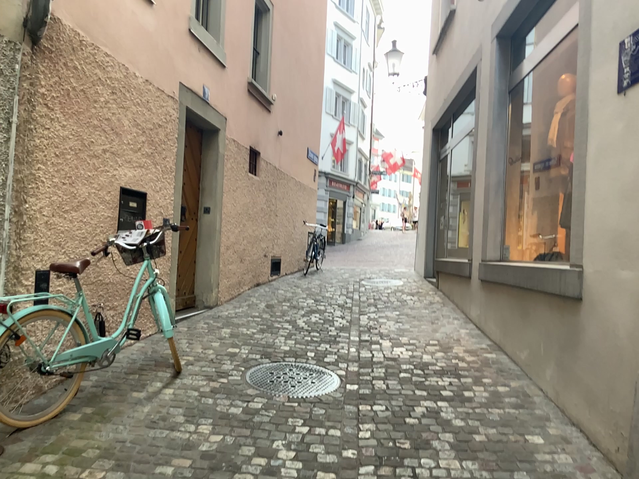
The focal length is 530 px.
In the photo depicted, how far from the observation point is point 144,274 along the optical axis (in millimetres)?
3674

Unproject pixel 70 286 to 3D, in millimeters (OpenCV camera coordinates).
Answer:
(-1528, 295, 3320)

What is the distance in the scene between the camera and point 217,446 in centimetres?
275

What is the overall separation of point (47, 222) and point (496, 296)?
3.80 metres

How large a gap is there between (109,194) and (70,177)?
497 mm

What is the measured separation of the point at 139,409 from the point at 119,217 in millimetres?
1575

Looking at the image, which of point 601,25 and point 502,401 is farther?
point 502,401

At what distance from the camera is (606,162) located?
295 centimetres

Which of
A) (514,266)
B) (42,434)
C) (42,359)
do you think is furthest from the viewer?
(514,266)

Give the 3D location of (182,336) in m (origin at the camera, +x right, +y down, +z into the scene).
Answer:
(-1.21, 0.89, 4.85)

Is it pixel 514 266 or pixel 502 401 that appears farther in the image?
pixel 514 266

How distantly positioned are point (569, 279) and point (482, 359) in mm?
1349

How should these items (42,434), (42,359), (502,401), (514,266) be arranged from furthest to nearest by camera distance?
(514,266), (502,401), (42,359), (42,434)

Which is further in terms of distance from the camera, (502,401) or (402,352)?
(402,352)

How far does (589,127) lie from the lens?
320 cm

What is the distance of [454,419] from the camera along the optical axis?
3219mm

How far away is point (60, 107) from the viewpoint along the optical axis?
335 cm

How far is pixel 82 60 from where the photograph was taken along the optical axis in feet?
11.7

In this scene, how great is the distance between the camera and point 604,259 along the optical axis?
2.91 m

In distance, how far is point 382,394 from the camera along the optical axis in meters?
3.63

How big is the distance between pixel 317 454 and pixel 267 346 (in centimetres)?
196

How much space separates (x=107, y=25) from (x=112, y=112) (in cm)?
61

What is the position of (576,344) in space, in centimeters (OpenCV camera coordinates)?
(159, 64, 323)
